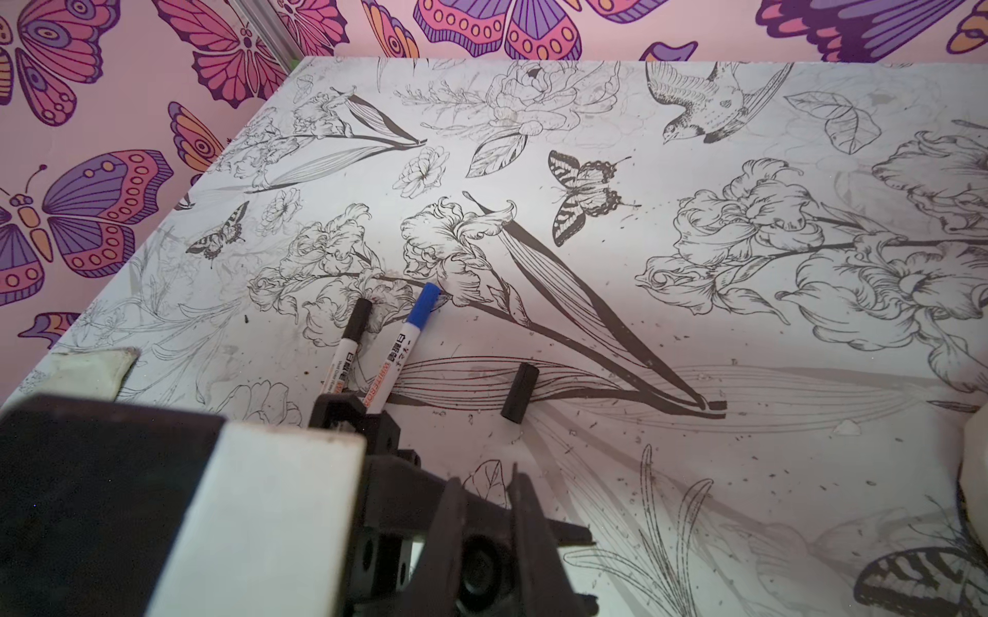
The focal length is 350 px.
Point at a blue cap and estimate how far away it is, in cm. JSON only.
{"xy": [420, 313], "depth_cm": 26.4}
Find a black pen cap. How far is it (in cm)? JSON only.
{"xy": [362, 309], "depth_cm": 28.4}
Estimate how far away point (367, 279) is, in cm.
31.0
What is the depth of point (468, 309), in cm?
26.6
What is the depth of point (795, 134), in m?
0.250
